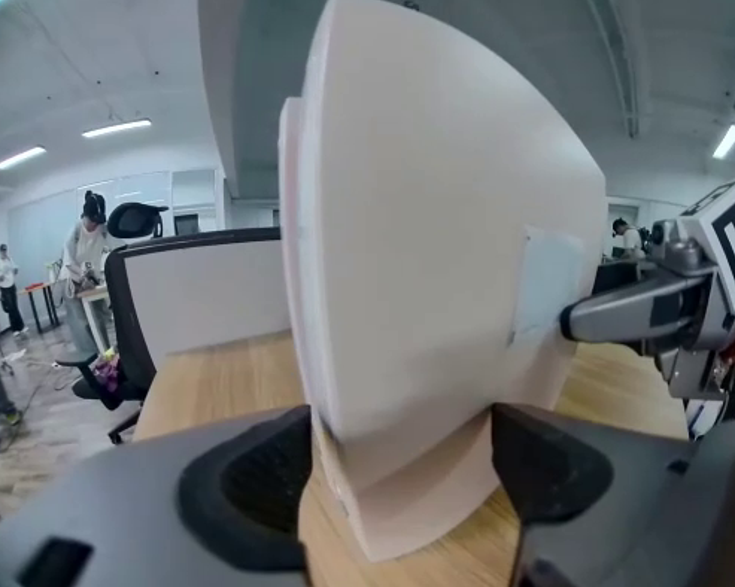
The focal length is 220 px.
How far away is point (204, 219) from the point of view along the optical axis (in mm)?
3987

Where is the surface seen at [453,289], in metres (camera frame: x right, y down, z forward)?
(0.025, -0.001, 0.062)

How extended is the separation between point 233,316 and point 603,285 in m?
0.67

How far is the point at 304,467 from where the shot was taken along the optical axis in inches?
2.73

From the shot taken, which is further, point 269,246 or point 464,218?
point 269,246

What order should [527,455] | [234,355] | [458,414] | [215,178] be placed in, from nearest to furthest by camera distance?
[527,455], [458,414], [234,355], [215,178]

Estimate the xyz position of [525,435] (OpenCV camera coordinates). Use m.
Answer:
(0.051, 0.048, 0.055)

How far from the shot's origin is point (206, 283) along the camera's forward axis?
0.48 metres

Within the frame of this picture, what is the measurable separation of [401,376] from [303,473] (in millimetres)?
54

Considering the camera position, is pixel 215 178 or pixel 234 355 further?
pixel 215 178

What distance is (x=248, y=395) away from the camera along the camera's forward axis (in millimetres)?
343

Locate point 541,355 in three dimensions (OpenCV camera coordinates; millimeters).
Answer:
(89, 33, 93)

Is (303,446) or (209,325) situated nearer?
(303,446)

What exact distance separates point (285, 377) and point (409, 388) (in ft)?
1.28

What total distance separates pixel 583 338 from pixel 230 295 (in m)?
0.62

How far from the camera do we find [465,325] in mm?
67

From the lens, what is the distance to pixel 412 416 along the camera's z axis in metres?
0.07

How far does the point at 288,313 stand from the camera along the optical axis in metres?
0.59

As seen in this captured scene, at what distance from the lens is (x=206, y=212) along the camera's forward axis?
13.005 ft

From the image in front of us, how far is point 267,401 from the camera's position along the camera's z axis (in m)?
0.33

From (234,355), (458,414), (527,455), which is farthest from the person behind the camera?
(234,355)

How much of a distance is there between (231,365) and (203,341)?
0.14 m
